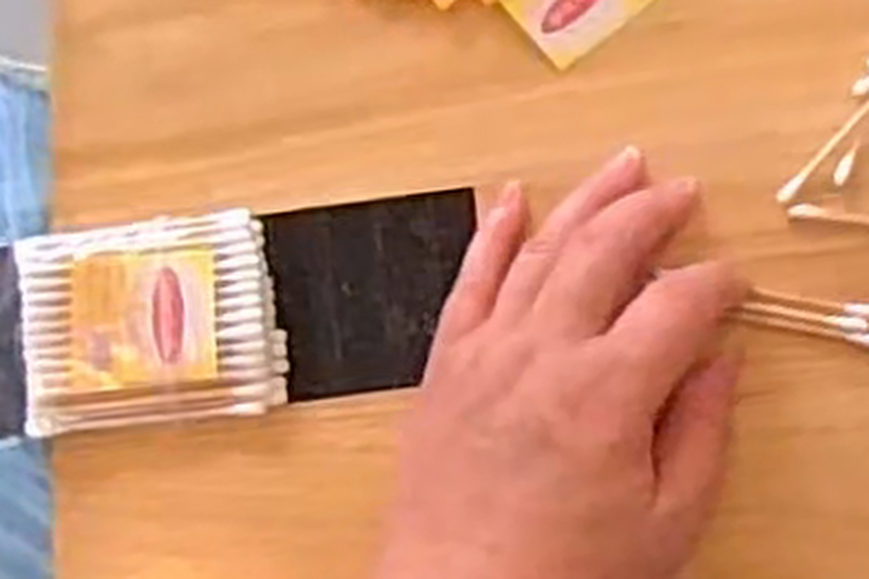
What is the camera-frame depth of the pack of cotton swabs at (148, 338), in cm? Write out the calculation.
Opposite edges: (19, 337), (276, 307)
Actual size across the view ≈ 8.1 cm
Size in pixels = √((276 − 19)² + (337 − 307)²) = 259 px
Focal length ≈ 1450 px
Depth = focal length × actual size / size in pixels = 1450 × 8.1 / 259 = 45.3 cm
